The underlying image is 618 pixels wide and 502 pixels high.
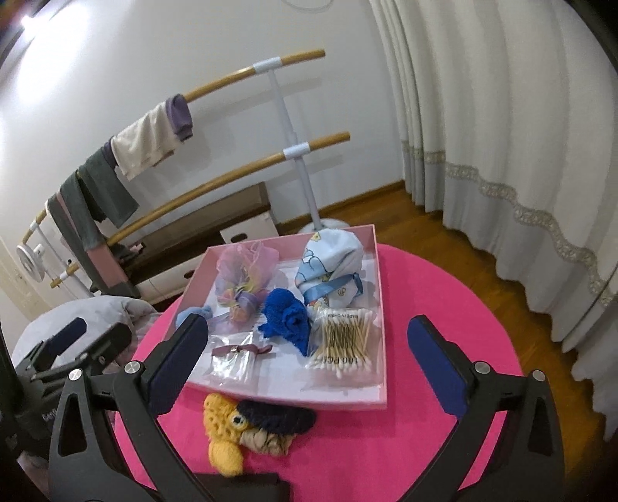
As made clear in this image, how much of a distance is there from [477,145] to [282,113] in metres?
0.938

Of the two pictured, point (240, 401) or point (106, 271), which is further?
point (106, 271)

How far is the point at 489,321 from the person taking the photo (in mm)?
205

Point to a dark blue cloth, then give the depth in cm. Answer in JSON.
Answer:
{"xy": [288, 324], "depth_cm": 23.9}

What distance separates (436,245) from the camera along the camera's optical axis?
1.198 meters

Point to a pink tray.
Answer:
[377,308]

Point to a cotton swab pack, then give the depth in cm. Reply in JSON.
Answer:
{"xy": [344, 344], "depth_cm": 21.9}

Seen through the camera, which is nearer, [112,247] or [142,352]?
[142,352]

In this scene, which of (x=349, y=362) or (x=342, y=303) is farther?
(x=342, y=303)

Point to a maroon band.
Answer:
(238, 353)

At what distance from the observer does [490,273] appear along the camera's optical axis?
37.13 inches

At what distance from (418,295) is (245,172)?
97.8 cm

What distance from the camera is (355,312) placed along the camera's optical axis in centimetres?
23.7

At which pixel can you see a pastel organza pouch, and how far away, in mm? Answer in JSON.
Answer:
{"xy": [243, 286], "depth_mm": 318}

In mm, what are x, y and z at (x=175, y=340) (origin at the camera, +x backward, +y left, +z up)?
(-84, 55, -38)

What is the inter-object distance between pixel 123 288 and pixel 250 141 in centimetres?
117.5

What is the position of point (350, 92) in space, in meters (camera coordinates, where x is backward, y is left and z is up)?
(-1.185, -0.260, 0.943)

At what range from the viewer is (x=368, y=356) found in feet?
0.693

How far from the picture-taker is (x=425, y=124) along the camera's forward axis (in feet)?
3.262

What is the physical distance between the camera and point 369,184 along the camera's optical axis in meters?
1.634

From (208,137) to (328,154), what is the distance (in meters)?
0.744

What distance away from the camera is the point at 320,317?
0.799ft
